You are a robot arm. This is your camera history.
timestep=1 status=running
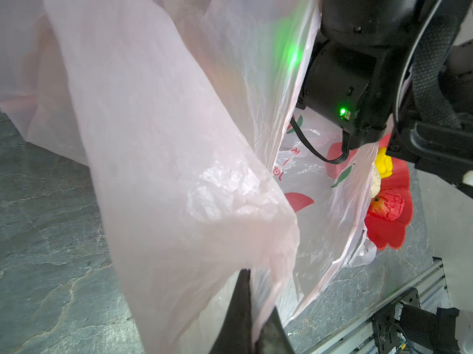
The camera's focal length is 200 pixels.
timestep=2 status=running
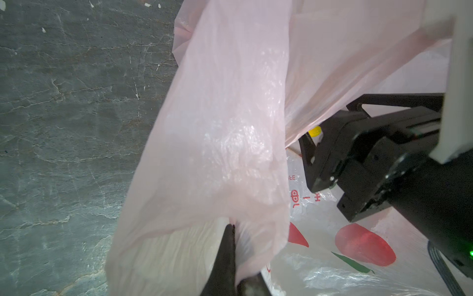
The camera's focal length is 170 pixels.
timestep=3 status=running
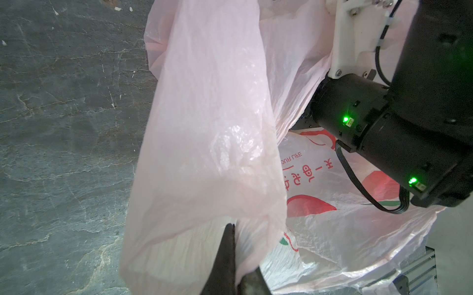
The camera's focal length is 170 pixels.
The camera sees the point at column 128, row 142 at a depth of 0.198 m.
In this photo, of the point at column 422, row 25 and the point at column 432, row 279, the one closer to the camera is the point at column 422, row 25.
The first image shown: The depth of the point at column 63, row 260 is 0.205 m.
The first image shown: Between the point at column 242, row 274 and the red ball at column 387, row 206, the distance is 0.419 m.
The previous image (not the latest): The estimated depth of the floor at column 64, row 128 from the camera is 0.171 m.
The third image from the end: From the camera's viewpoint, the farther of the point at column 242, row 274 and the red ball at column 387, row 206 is the red ball at column 387, row 206.
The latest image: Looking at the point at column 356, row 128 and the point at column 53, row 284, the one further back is the point at column 53, row 284.
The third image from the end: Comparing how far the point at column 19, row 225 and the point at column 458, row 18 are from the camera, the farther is the point at column 19, row 225.
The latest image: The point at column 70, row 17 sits 0.183 m from the camera.
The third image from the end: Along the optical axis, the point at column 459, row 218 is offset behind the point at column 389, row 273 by 0.092 m.
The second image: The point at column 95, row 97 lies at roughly 0.184 m from the camera.
